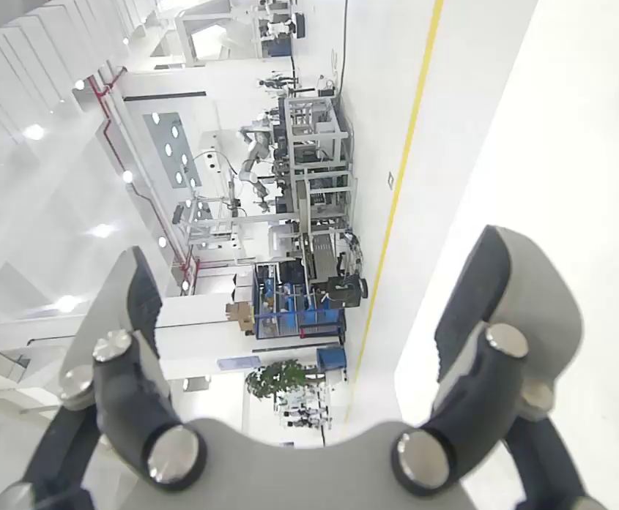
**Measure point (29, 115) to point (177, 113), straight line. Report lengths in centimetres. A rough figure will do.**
314 centimetres.

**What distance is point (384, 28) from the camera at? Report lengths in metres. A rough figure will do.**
2.48 metres.

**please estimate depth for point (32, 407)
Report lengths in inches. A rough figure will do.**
194 inches.

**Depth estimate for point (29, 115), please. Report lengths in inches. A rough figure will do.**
134 inches.

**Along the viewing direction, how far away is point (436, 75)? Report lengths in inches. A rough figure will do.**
71 inches.

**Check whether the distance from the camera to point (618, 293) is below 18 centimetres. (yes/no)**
No.

